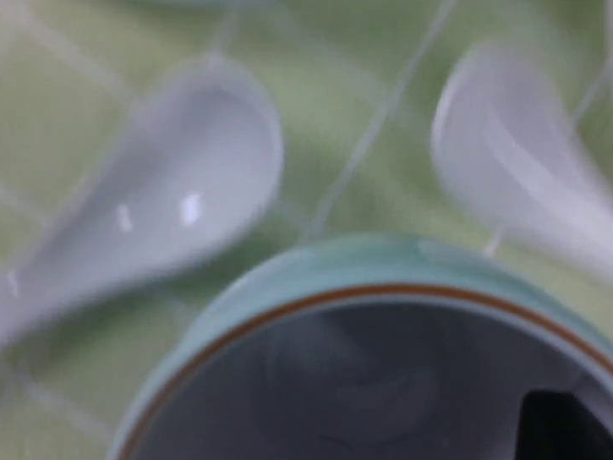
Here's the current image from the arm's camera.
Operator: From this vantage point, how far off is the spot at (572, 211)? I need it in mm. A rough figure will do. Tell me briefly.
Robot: About 219mm.
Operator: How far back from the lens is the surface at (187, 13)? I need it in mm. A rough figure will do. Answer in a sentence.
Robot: It's roughly 214mm from the lens.
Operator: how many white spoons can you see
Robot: There are two white spoons.
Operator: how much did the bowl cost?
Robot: Can't tell from a photo.
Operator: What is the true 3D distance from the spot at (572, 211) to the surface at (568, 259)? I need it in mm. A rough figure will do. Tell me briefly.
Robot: Straight line: 15mm.
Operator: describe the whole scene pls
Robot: A close, blurry view of a pale blue-green bowl or cup with a brown rim, its inside in shadow. Two white spoons lie beyond it on a green surface crossed by pale lines. A black shape pokes in at the bottom right, and a bit of another pale object shows at the top edge.
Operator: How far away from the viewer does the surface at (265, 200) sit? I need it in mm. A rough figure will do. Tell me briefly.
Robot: Looks like 220mm.
